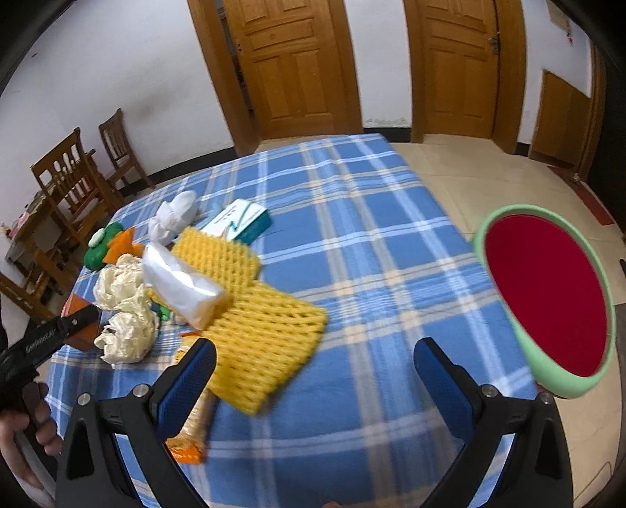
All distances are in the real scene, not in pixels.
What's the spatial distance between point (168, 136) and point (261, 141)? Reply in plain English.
The Euclidean distance from point (168, 136) to point (261, 141) measures 2.8 ft.
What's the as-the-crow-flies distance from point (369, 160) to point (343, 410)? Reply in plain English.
As the crow flies, point (369, 160) to point (343, 410) is 1.0 ft.
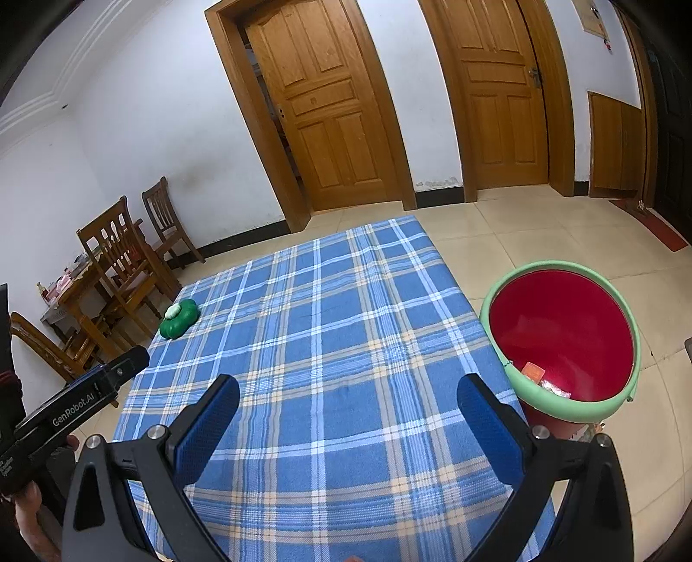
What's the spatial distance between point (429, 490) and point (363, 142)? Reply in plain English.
The Euclidean distance from point (429, 490) to point (363, 142) measures 6.6 ft.
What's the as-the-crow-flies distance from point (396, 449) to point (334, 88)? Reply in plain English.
As the crow flies, point (396, 449) to point (334, 88) is 6.8 ft.
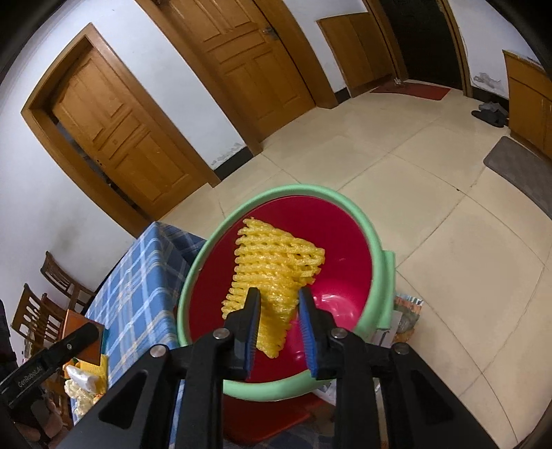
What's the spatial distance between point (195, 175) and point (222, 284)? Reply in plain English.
The Euclidean distance from point (195, 175) to point (222, 284) measures 5.9 ft.
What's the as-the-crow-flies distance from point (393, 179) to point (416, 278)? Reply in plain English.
As the crow flies, point (393, 179) to point (416, 278) is 1.7 ft.
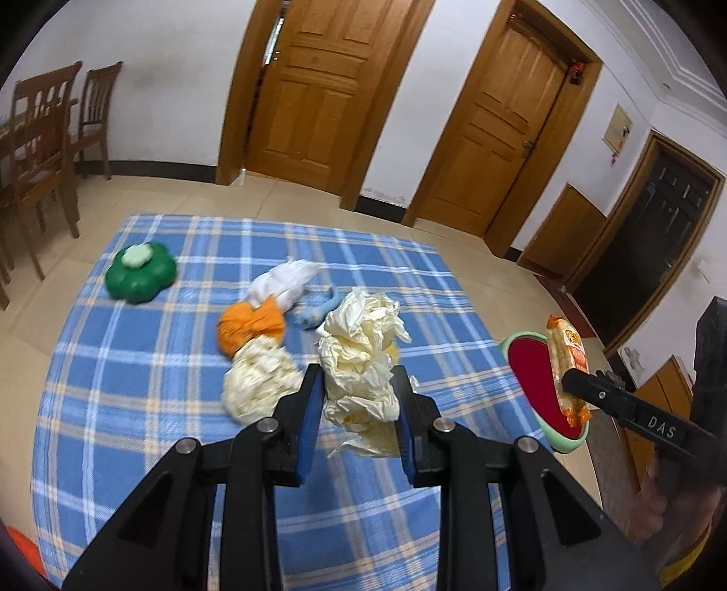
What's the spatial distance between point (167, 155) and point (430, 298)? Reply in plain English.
The Euclidean distance from point (167, 155) to point (430, 298) measures 6.6 ft.
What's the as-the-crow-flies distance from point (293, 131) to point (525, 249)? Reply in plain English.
As the crow flies, point (293, 131) to point (525, 249) is 7.0 ft.
